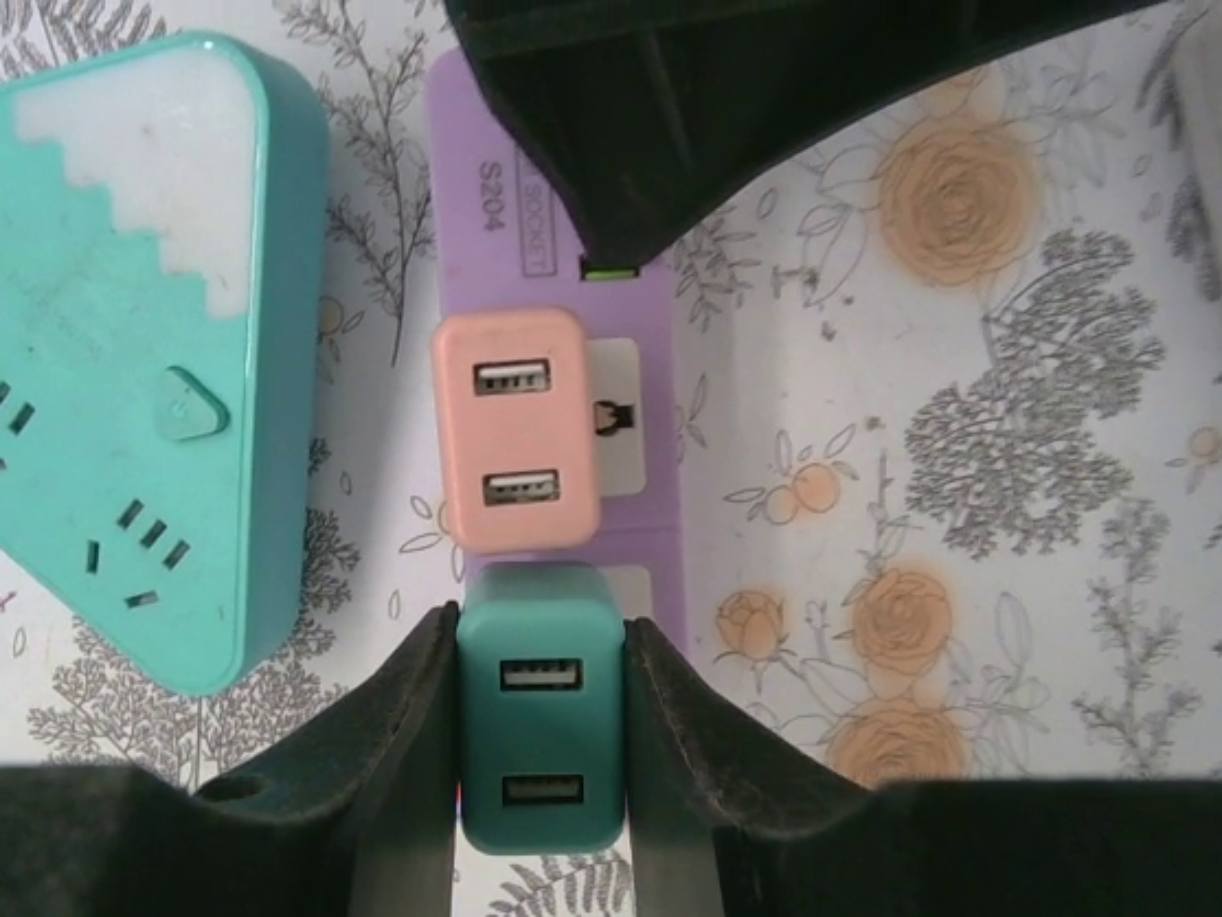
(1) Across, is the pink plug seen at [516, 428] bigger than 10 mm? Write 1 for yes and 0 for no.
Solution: 1
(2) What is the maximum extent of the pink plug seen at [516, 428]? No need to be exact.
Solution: 39 mm
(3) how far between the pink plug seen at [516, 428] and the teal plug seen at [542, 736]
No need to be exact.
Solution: 49 mm
